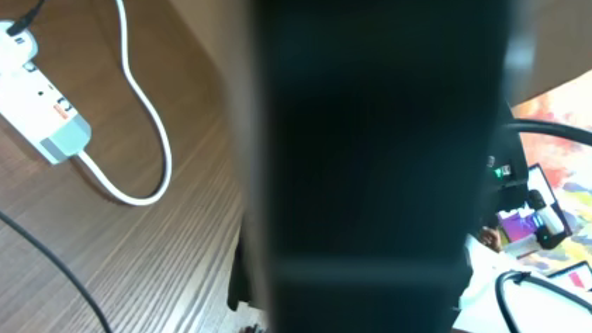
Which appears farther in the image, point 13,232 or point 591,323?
point 13,232

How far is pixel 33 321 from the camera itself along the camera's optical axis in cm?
44.2

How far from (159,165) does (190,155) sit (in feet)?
0.231

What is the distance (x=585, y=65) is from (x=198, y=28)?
27.75 inches

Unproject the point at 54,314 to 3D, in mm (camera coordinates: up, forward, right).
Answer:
(-138, 459, -226)

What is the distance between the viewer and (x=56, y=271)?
0.477 metres

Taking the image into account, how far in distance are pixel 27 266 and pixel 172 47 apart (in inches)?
17.63

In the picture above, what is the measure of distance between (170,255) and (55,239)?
0.149m

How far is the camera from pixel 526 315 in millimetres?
340

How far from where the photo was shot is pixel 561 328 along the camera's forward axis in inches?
13.45

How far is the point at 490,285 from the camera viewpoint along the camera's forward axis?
0.330m

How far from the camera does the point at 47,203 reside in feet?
1.629

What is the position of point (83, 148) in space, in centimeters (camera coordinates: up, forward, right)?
(2.3, 56.0, -24.7)

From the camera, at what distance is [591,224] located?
2.406 meters

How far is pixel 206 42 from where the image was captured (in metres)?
0.873

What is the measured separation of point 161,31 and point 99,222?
1.243 ft

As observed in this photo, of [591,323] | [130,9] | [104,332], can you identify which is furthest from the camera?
[130,9]

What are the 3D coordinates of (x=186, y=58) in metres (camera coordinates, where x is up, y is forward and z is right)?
(0.191, 0.811, -0.190)

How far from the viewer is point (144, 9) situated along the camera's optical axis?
76.5 centimetres

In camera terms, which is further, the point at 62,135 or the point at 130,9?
the point at 130,9

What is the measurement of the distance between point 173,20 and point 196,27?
0.047m

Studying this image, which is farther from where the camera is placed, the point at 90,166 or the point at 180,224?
the point at 180,224

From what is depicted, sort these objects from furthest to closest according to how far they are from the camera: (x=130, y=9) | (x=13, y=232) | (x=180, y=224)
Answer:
1. (x=130, y=9)
2. (x=180, y=224)
3. (x=13, y=232)
